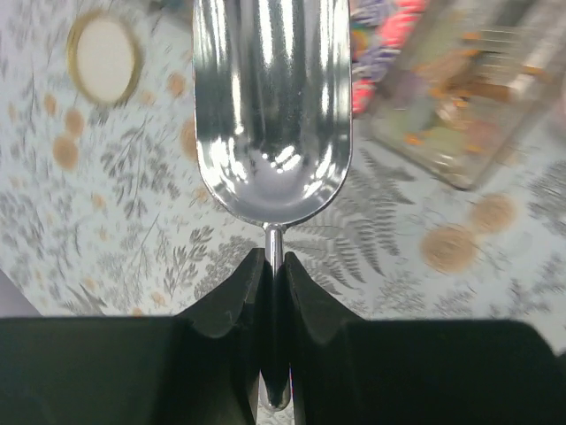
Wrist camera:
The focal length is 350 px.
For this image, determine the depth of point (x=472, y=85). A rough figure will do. Roughly 9 inches.
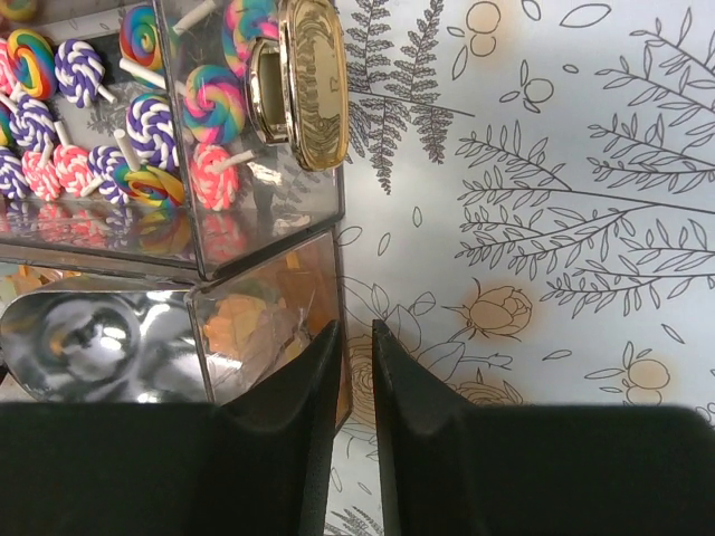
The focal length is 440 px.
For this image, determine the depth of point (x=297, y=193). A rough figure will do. Roughly 6 inches.
